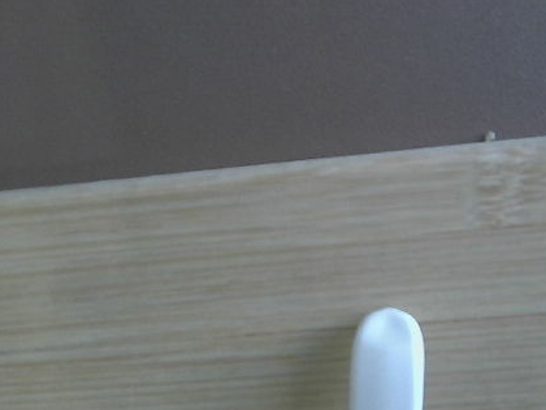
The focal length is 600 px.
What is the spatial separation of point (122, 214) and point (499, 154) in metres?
0.093

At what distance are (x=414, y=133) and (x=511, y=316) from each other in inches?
2.08

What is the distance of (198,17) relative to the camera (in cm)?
16.0

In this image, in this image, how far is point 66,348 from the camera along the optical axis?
0.526 feet

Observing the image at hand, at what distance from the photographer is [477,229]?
0.462ft

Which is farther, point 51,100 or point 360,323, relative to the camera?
point 51,100

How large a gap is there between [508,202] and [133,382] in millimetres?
105

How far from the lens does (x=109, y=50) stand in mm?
165

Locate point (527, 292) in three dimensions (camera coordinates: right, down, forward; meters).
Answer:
(0.062, 0.021, 0.141)

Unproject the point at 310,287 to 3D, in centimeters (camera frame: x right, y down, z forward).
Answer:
(0.9, 2.0, 14.9)

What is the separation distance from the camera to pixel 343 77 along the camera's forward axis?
0.514 ft

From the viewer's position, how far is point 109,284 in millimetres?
156

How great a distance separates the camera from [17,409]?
16.5cm

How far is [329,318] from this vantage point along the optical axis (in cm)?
14.9

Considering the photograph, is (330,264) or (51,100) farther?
(51,100)

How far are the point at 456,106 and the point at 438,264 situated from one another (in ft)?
0.139

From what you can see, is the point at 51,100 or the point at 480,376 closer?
the point at 480,376

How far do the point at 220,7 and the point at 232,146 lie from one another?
1.41 inches

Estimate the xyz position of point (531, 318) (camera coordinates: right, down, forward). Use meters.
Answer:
(0.063, 0.028, 0.142)

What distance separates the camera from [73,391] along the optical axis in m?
0.162

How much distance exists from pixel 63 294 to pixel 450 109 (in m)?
0.110
